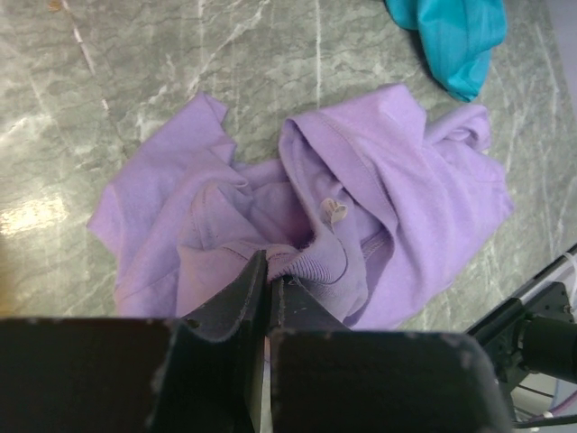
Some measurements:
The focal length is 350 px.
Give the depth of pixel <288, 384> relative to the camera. The camera is 3.0 centimeters from pixel <288, 384>.
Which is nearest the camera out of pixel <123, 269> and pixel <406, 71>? pixel <123, 269>
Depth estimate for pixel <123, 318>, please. 3.5 centimeters from the camera.
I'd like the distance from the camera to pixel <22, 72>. I'd estimate 22.0 centimeters.
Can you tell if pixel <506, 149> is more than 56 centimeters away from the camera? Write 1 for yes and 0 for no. 0
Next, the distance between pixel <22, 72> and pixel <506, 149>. They're about 48.7 centimeters apart.
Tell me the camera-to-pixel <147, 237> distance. Approximately 21.1 centimeters.
